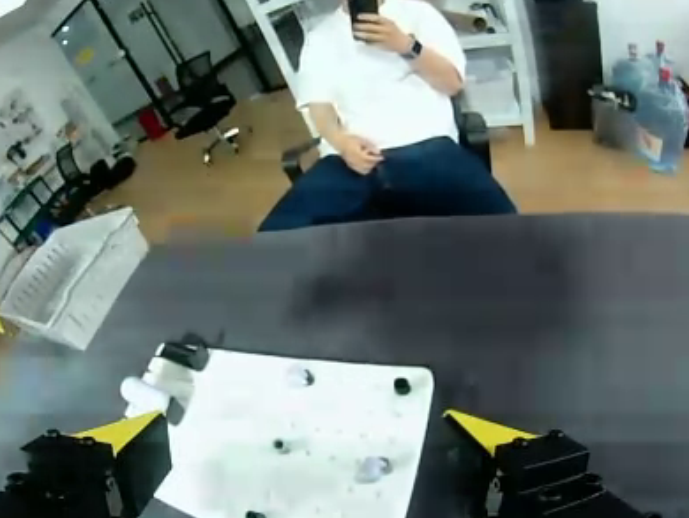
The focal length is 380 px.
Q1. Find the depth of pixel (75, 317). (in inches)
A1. 17.0 inches

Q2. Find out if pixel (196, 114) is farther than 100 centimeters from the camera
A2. Yes

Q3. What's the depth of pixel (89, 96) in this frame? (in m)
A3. 4.094 meters

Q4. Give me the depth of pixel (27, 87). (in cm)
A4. 313.0 centimeters

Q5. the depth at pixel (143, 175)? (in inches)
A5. 137.1 inches

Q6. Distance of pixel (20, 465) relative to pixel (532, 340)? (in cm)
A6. 64.9 centimeters

